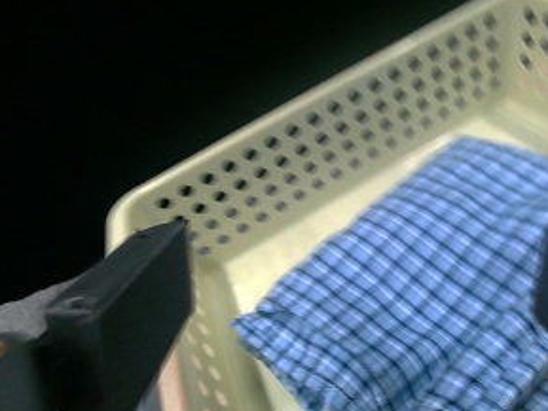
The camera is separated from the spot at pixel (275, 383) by 22.4 centimetres.
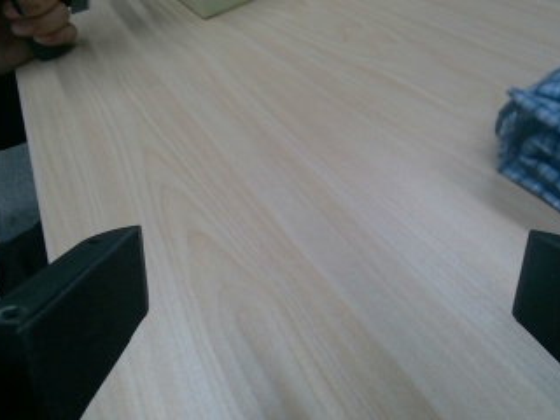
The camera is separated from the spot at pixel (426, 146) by 19.6 centimetres.
